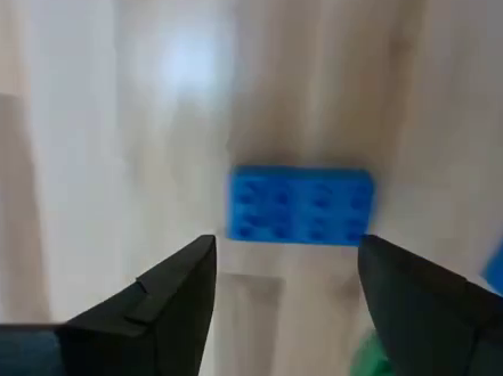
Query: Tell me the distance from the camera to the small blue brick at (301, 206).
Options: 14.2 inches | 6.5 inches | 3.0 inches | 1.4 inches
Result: 6.5 inches
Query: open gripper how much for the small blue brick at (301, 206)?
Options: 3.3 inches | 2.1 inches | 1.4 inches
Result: 1.4 inches
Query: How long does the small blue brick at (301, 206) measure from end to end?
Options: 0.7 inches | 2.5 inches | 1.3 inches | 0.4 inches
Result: 2.5 inches
